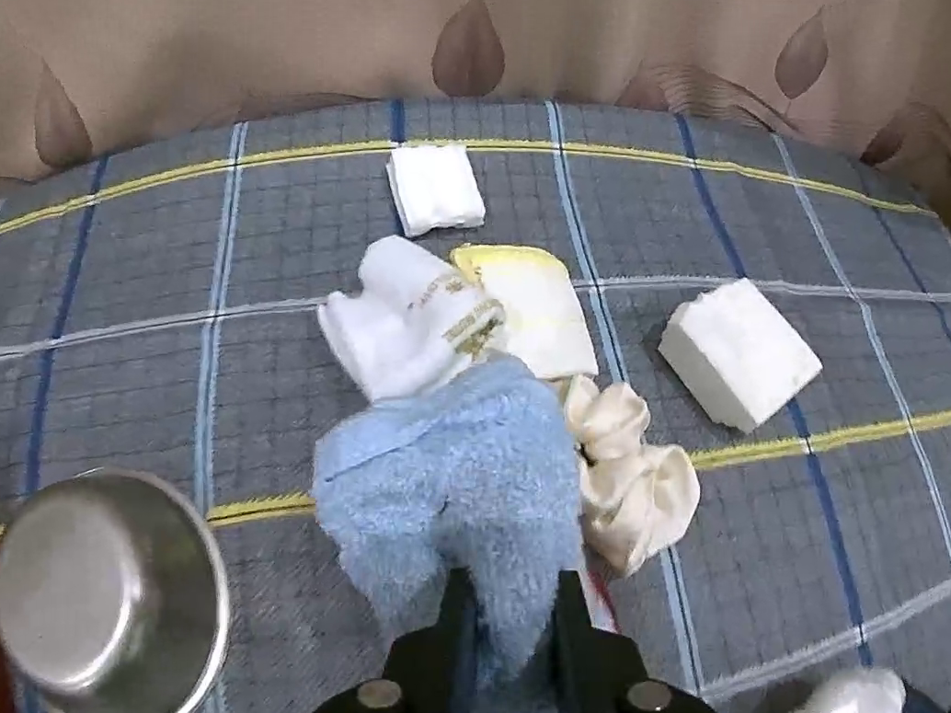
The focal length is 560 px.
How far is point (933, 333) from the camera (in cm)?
35.3
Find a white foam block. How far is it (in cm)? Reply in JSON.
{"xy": [739, 357], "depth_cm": 26.9}
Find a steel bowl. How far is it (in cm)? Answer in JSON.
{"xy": [109, 597], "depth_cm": 16.6}
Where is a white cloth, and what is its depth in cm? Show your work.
Pixel: (417, 324)
Endpoints: (357, 382), (452, 267)
Apparent size = √((452 − 357)² + (382 − 267)²) = 149 px
Actual size ≈ 6.3 cm
Distance from the camera = focal length × actual size ÷ apparent size = 560 × 6.3 ÷ 149 = 23.7 cm
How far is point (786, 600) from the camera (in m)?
0.248
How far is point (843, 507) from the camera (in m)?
0.275
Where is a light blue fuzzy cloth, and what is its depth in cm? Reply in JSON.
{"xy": [463, 473], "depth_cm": 13.4}
